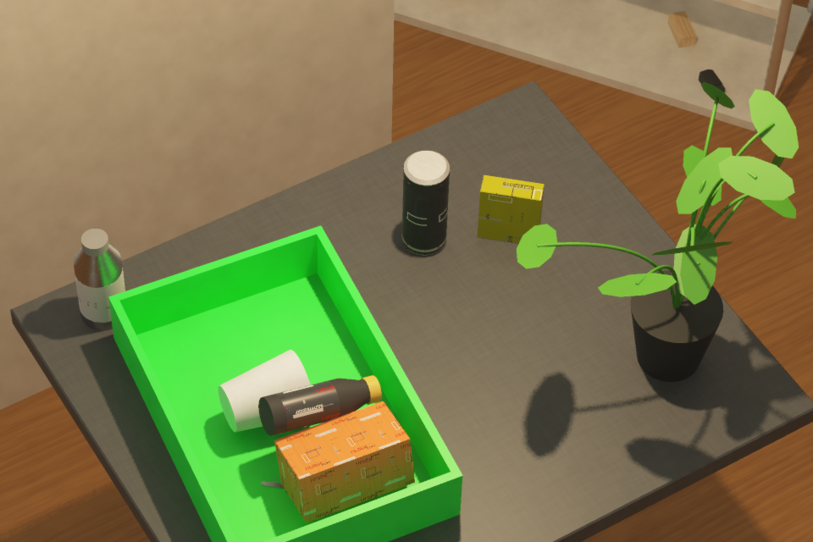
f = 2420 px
the box at (508, 208) depth from viewpoint (feet)	9.3
direct distance the surface at (170, 312)–the box at (508, 208) (feet)	1.4
the bottle at (316, 403) z-depth (feet)	8.6
distance from camera to the surface at (697, 199) (feet)	8.5
the surface at (689, 304) distance to camera (feet)	8.9
the surface at (260, 279) camera distance (feet)	9.2
measured depth of the surface at (156, 257) (feet)	9.4
distance from the surface at (689, 304) to the bottle at (316, 403) (feet)	1.4
